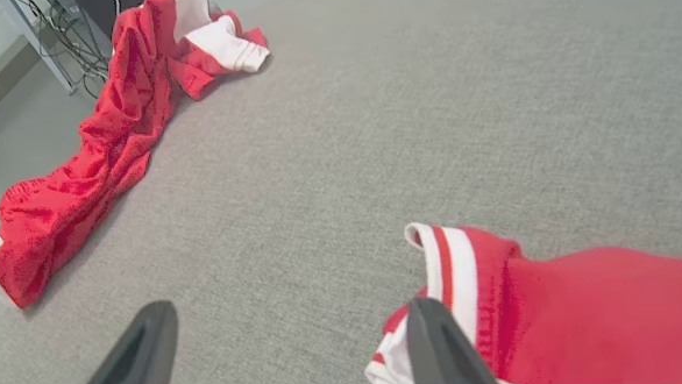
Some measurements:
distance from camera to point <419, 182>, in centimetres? 26.8 centimetres.
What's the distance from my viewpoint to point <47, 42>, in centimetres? 179.7 centimetres.
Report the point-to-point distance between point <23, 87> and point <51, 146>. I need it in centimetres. 77.3 centimetres.
